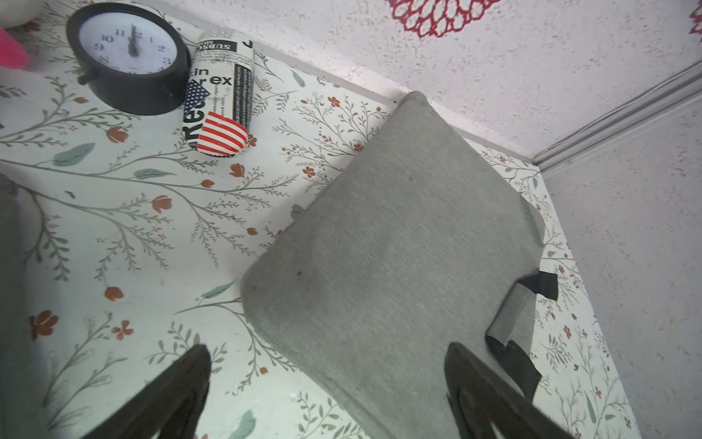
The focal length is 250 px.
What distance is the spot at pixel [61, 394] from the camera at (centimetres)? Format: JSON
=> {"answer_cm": 15.2}
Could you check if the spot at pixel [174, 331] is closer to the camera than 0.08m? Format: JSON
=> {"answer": false}
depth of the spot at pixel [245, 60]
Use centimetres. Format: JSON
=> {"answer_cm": 25.8}
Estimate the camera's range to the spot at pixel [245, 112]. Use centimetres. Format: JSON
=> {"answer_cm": 24.1}
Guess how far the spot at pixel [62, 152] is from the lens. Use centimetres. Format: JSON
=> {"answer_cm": 19.9}
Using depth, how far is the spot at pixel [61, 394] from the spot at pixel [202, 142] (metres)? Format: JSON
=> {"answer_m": 0.187}
